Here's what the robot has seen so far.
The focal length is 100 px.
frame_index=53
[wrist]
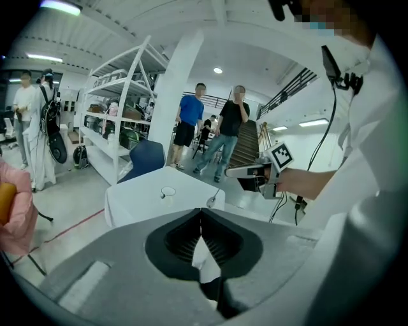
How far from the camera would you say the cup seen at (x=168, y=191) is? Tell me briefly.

Looks like 49.2 cm.

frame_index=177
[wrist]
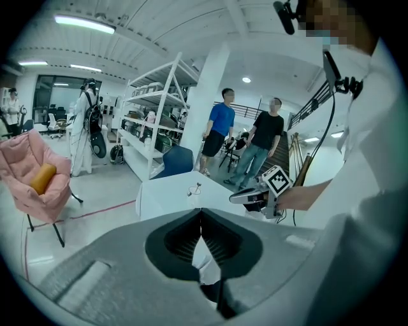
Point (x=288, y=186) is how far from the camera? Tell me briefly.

Point (x=288, y=186) sits about 21.6 cm away.

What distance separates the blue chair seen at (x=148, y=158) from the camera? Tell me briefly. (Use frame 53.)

105.1 cm or so.

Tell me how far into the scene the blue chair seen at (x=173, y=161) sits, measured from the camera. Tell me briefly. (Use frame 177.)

Maybe 127.0 cm.

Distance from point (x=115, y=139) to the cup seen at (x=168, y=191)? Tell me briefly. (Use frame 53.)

That's roughly 90.9 cm.

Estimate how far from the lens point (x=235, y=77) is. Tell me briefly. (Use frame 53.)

About 488.9 cm.

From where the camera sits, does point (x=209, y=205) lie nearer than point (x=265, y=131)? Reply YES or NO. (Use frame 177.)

YES

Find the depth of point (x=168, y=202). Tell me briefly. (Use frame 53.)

The depth is 48.4 cm.

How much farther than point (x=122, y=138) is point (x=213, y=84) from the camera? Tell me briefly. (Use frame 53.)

Roughly 422.8 cm farther from the camera.

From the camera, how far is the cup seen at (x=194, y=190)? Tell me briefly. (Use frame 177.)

It's 57.9 cm away.

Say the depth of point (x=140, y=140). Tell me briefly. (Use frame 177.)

Its depth is about 168.9 cm.

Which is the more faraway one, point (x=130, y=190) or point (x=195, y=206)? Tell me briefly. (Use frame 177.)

Point (x=130, y=190) is further.

